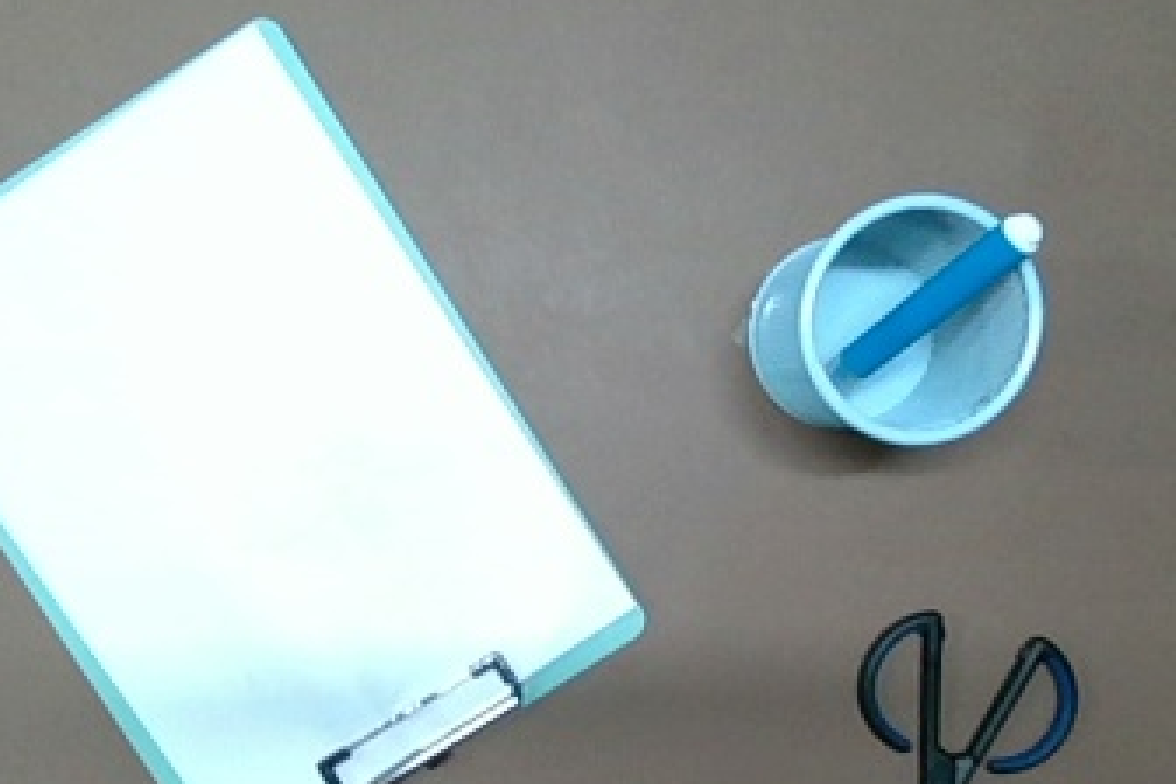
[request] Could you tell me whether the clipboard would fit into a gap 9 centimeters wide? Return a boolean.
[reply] False
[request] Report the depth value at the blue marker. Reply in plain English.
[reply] Somewhere near 47.0 centimeters.
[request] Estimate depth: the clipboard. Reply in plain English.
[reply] Around 58.3 centimeters.
